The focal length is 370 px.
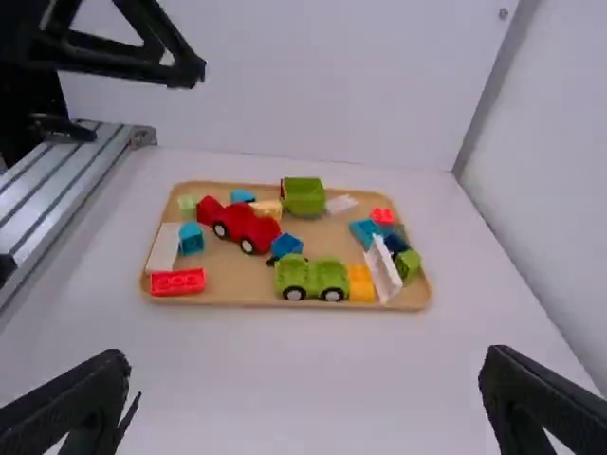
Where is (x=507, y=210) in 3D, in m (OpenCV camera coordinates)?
(0.360, -0.037, 0.655)

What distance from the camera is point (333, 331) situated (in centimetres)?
44.5

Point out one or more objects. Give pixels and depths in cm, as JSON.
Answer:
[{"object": "green blocks", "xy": [313, 277], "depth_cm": 47.4}, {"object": "red car", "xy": [245, 228], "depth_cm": 52.1}, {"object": "tan tray", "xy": [327, 238], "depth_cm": 57.7}]

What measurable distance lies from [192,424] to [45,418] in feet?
1.04

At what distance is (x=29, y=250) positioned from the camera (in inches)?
17.00

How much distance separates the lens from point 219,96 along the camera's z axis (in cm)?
69.4

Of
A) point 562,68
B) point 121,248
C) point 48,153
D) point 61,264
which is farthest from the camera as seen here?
point 48,153

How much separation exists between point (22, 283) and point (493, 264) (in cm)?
64.3

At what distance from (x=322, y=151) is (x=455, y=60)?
0.972 ft

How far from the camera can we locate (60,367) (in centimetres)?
36.8

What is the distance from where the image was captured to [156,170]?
0.68 meters

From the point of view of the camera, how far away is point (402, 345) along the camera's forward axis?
442 millimetres

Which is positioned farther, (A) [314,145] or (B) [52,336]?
(A) [314,145]

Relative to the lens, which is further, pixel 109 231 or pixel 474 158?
pixel 474 158

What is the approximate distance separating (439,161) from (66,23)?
2.483ft

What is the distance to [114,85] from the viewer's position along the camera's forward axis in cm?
67.5

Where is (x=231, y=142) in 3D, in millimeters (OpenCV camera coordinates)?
(-147, -181, 753)

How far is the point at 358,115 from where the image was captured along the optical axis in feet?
2.39
